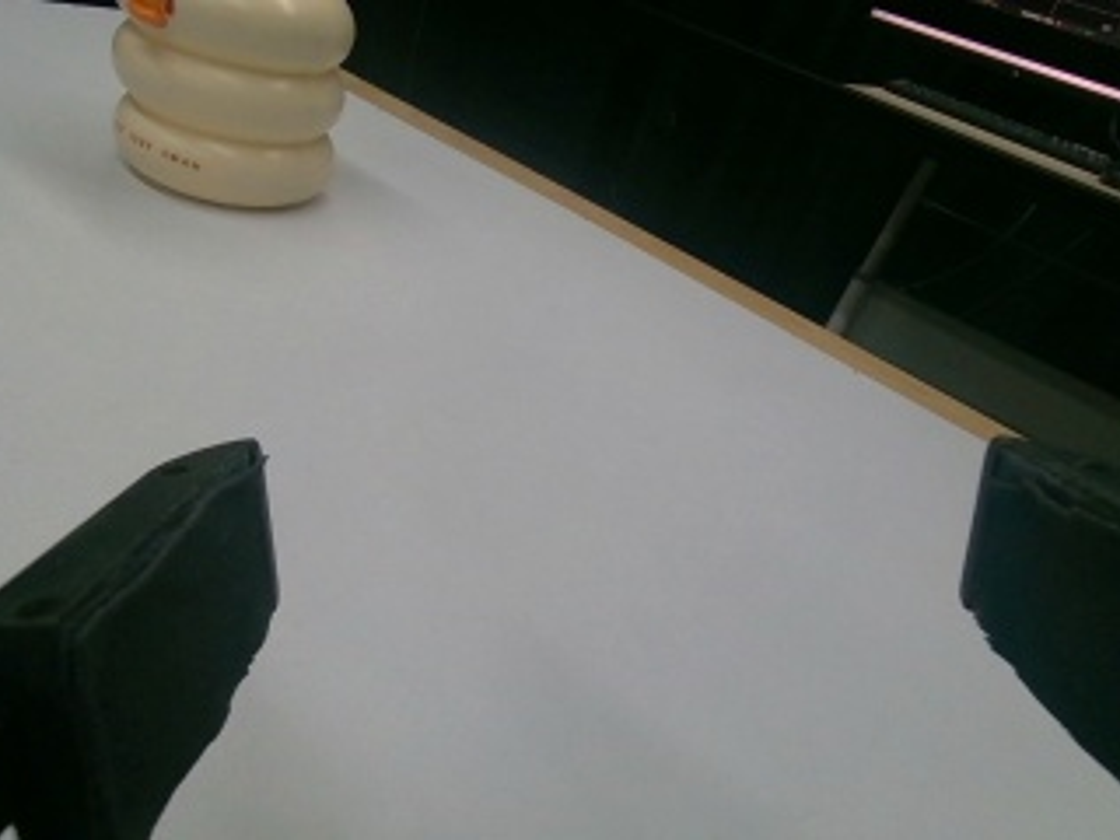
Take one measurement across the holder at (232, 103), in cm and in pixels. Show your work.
Actual size ≈ 10.1 cm
Opposite edges: (117, 105), (341, 105)
Size in pixels = 341 − 117 = 224 px
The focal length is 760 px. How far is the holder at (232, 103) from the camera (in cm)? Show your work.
Distance = focal length × actual size ÷ size in pixels = 760 × 10.1 ÷ 224 = 34.3 cm
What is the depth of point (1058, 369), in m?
1.582
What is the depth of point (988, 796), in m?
0.210
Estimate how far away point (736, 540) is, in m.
0.271
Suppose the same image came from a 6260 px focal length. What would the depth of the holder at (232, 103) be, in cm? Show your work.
Distance = focal length × actual size ÷ size in pixels = 6260 × 10.1 ÷ 224 = 282.3 cm
